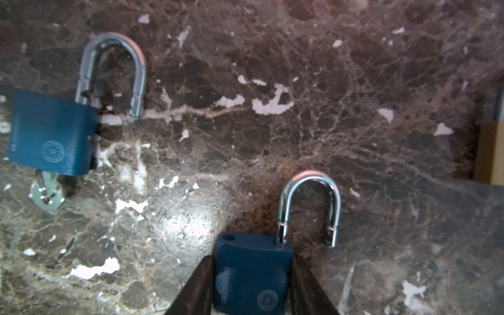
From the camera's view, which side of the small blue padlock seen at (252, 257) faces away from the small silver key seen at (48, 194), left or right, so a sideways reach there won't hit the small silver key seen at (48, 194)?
right
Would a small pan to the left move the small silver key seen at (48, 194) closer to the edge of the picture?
no
